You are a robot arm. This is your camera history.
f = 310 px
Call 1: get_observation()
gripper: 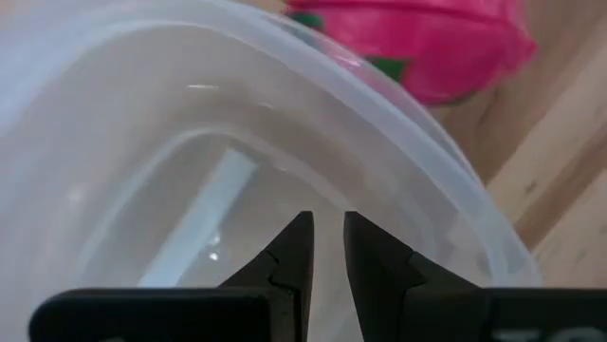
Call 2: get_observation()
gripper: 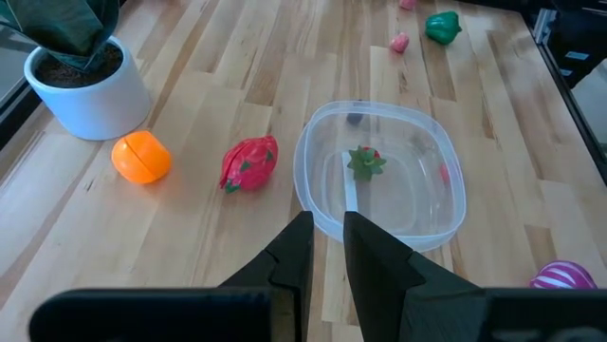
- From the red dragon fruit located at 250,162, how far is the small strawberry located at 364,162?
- 13.8 centimetres
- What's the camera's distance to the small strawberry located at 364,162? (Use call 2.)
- 36.3 centimetres
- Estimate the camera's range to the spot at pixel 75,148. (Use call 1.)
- 12.7 centimetres
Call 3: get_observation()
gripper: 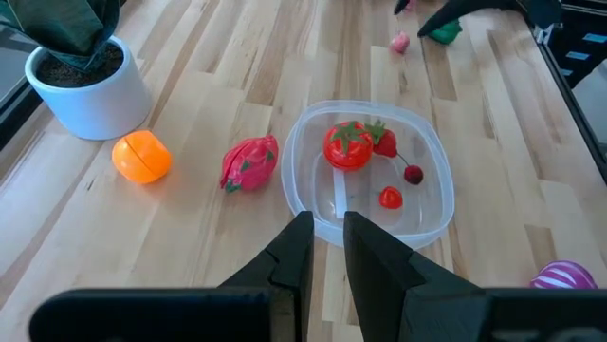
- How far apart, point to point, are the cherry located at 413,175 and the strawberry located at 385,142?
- 5.0 centimetres
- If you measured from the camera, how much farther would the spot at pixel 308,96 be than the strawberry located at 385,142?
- 6.6 centimetres
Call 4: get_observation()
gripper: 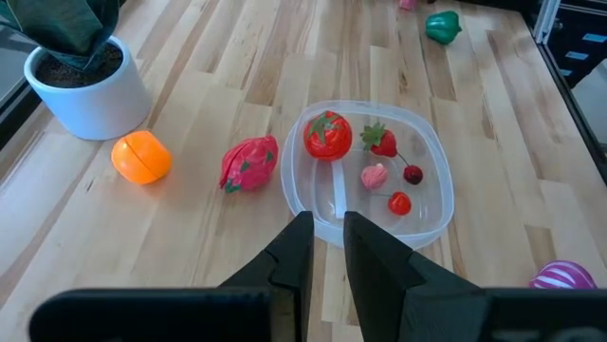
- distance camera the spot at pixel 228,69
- 43.0 centimetres
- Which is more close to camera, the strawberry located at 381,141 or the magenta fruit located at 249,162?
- The magenta fruit
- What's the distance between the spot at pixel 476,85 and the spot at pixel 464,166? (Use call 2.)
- 17.3 centimetres
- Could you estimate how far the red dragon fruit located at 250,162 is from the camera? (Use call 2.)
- 30.1 centimetres
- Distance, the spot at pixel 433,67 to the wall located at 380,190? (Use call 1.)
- 5.7 centimetres
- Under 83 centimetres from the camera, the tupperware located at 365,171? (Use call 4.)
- Yes
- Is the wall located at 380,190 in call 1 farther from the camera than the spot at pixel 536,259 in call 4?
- No
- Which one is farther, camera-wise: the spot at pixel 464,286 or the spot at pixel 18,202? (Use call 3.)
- The spot at pixel 18,202
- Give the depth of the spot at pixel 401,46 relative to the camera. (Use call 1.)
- 12.6 centimetres
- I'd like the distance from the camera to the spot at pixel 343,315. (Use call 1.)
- 14.5 centimetres
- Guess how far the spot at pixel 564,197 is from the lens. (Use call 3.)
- 37.4 centimetres
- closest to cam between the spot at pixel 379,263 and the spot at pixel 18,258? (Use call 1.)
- The spot at pixel 379,263
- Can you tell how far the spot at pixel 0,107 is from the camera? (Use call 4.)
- 33.1 centimetres
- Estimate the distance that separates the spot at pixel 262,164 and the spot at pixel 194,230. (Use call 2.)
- 9.4 centimetres
